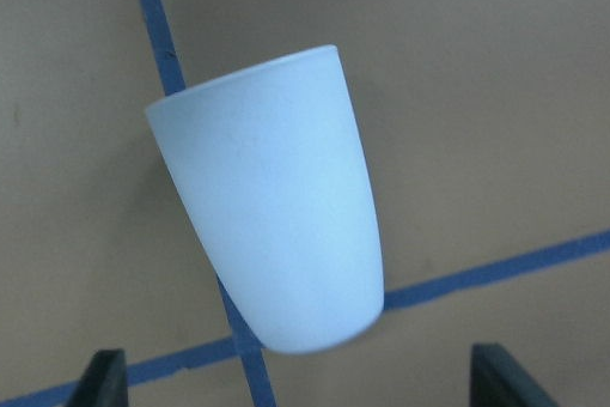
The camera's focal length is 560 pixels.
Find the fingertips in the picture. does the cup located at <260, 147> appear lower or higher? The cup located at <260, 147> is higher in the picture.
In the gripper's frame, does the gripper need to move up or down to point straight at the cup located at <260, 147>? Shift up.
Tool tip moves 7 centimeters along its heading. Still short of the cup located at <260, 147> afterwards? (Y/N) N.
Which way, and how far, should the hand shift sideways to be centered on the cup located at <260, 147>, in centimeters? 1.0 centimeters to the left, roughly.
